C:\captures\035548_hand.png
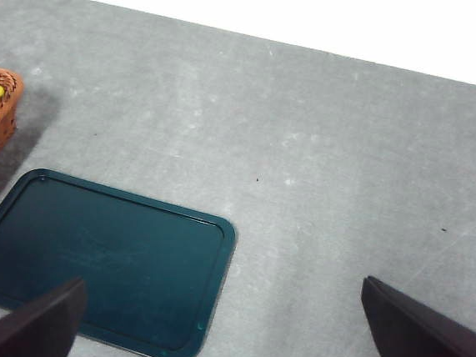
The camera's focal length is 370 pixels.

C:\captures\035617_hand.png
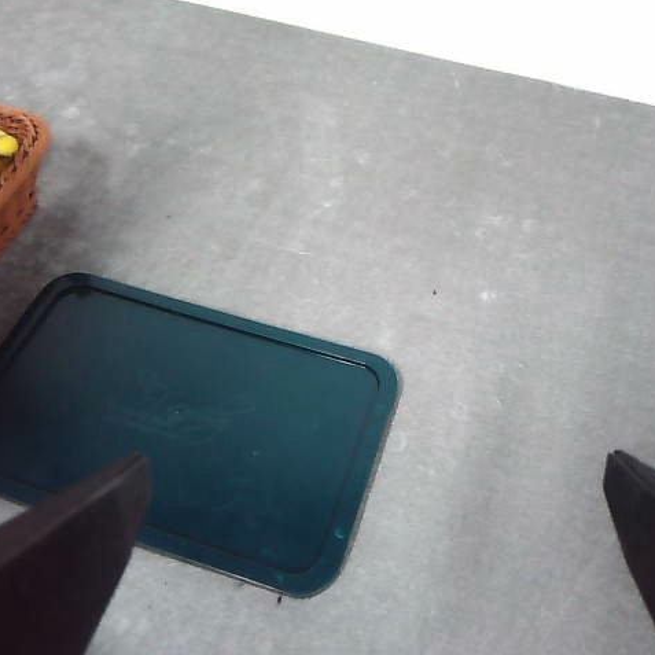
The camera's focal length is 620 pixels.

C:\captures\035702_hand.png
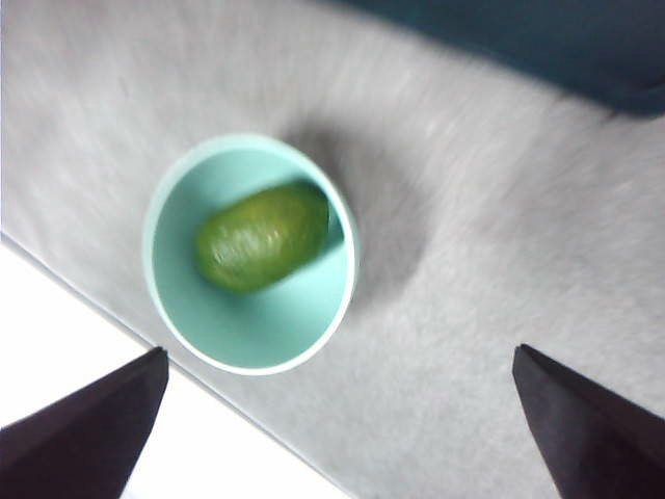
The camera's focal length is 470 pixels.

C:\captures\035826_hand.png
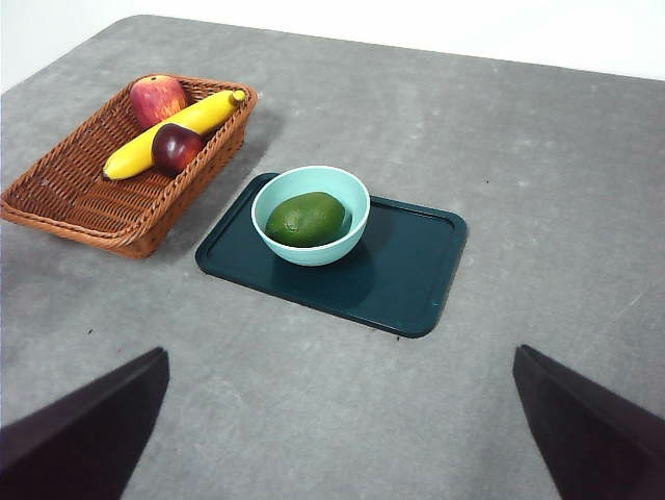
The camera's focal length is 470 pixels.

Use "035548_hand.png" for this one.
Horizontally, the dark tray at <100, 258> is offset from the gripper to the left.
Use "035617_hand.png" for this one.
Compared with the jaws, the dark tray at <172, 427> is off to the left.
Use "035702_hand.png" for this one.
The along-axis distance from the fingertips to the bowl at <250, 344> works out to twelve centimetres.
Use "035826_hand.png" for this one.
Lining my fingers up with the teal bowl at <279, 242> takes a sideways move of six centimetres left.
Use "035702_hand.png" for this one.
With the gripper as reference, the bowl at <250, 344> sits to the left.
